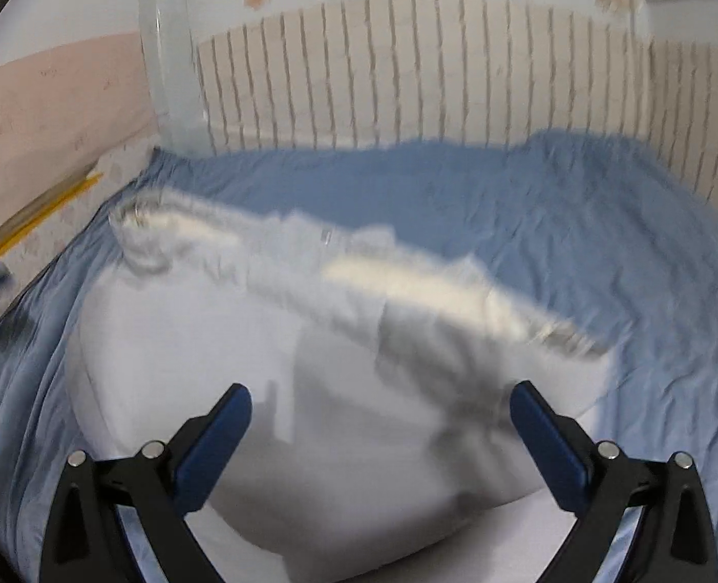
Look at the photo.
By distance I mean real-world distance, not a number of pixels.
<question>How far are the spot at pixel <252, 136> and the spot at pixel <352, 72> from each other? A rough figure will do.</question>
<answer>I get 49 cm.</answer>
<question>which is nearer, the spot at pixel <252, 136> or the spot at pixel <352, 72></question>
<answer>The spot at pixel <352, 72>.</answer>
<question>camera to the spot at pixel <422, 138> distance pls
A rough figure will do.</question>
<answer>It's about 103 cm away.</answer>
